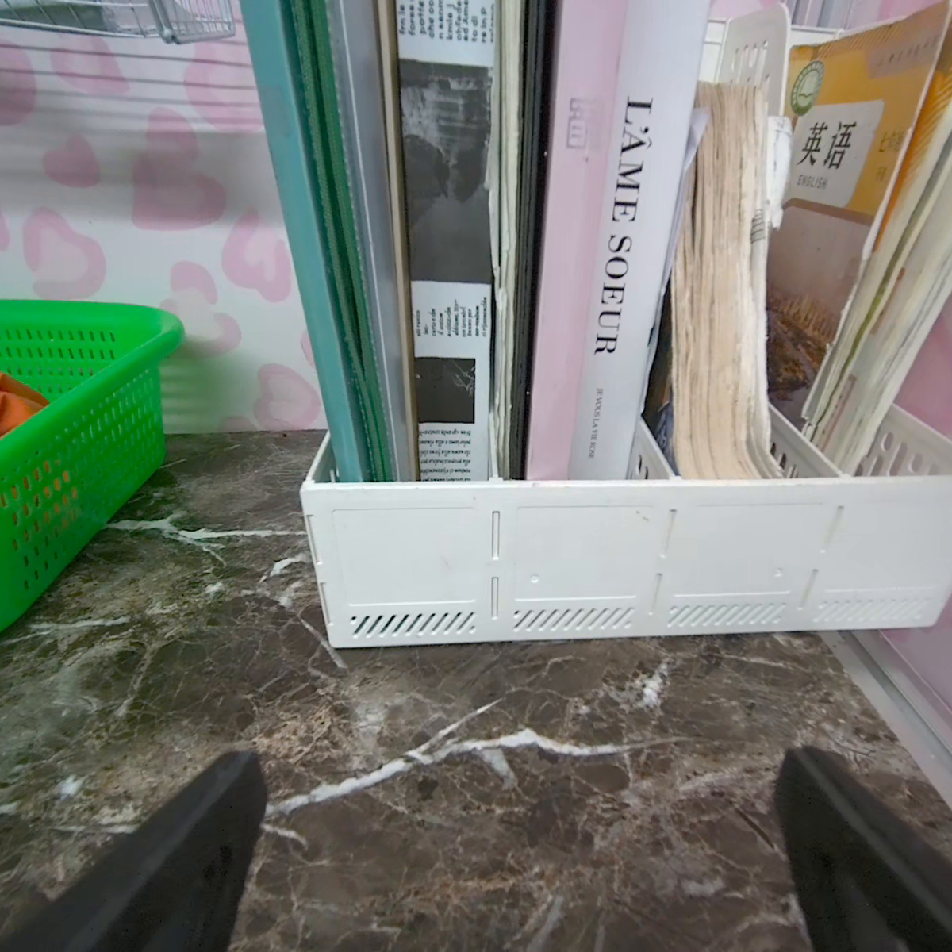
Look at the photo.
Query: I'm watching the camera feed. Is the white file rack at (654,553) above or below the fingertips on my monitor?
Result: above
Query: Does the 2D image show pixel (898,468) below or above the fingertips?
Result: above
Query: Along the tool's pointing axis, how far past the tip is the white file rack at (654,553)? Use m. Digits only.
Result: 0.150
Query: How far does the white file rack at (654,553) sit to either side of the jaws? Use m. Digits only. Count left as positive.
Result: -0.065
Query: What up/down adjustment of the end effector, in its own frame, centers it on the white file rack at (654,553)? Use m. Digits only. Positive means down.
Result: 0.056
